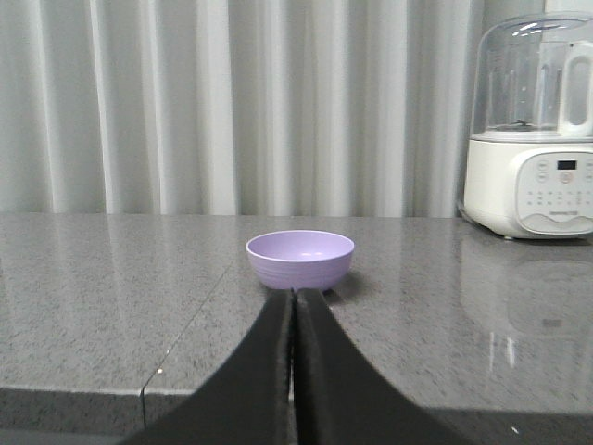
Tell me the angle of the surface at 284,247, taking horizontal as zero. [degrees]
63
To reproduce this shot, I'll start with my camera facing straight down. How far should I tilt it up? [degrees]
76
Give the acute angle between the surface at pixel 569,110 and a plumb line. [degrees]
1
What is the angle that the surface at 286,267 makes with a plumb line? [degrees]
13
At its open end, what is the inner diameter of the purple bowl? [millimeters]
127
